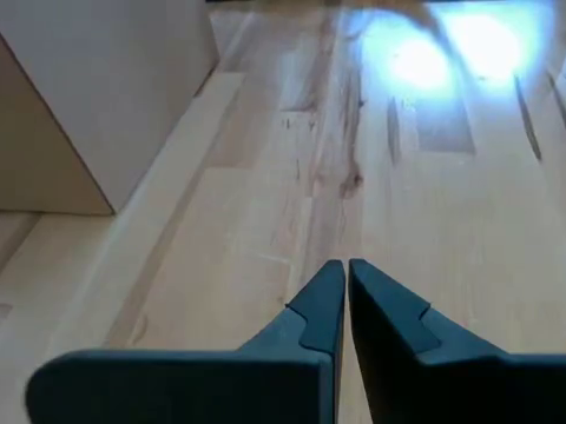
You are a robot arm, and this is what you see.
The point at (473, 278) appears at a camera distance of 8.9 in.
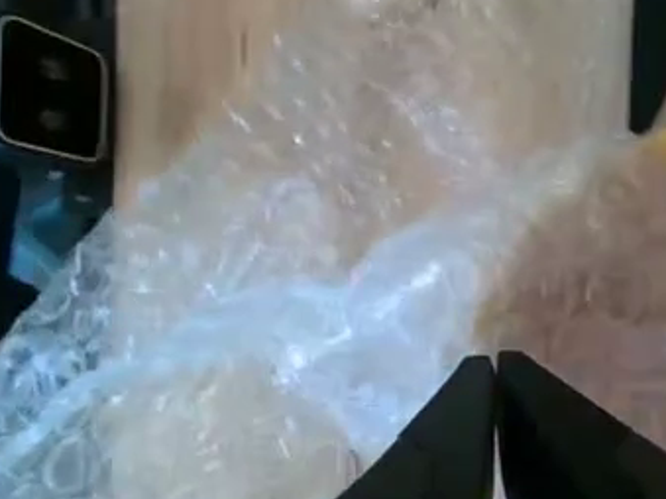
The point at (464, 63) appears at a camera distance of 8.5 in.
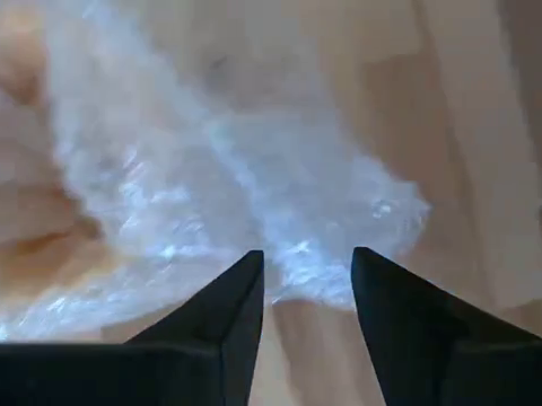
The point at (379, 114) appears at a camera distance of 8.4 in.
